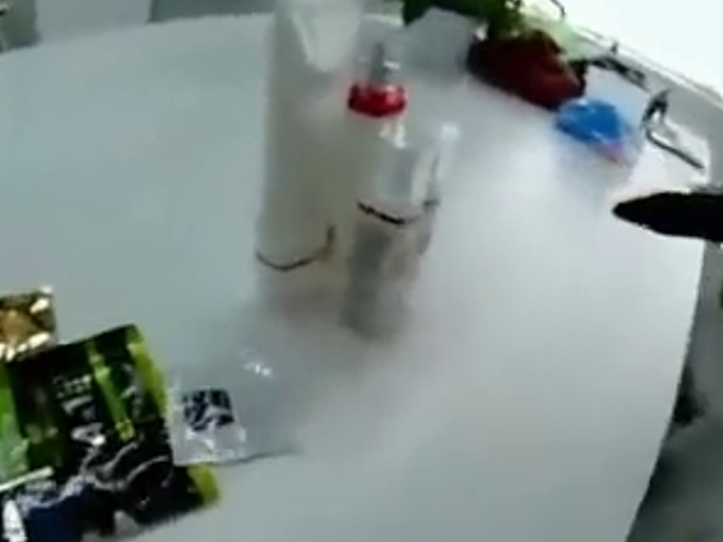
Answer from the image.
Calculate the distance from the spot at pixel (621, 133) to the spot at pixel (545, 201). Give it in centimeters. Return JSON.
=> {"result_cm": 34.7}
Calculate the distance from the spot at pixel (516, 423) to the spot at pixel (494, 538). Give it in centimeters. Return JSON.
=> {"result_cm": 7.7}
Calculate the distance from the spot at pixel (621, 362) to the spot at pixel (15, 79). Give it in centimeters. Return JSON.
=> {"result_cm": 87.0}
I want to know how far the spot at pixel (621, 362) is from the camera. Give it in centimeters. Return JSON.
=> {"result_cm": 34.6}
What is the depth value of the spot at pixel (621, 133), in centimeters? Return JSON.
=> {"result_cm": 75.6}
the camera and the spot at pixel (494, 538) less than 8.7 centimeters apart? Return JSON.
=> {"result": false}
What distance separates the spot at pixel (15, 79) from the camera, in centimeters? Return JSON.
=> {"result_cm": 64.8}
